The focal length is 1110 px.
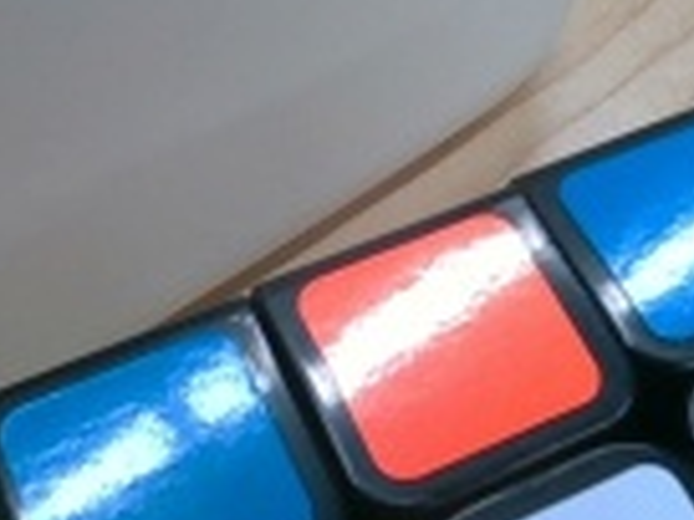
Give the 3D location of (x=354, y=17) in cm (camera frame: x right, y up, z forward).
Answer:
(0.1, 2.8, 13.6)

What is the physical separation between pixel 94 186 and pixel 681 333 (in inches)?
2.88

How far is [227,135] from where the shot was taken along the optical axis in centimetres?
13.5

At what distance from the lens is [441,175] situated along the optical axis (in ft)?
0.618

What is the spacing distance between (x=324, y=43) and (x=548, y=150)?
68 millimetres

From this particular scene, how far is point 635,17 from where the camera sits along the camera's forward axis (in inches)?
8.27

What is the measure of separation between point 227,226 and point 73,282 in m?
0.023

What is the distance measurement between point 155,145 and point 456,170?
73mm

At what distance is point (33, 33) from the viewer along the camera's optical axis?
0.340 ft

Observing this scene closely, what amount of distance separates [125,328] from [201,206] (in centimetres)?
2.2

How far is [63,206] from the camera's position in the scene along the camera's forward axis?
12.4 cm

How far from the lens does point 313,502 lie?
7.0 cm

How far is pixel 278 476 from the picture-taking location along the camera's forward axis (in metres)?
0.071

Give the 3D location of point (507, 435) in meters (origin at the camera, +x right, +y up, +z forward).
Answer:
(0.011, -0.012, 0.071)

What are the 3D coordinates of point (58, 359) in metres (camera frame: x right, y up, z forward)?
(-0.037, -0.013, 0.145)

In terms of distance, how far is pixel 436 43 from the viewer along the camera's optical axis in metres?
0.153

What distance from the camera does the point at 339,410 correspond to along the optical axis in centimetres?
7.3
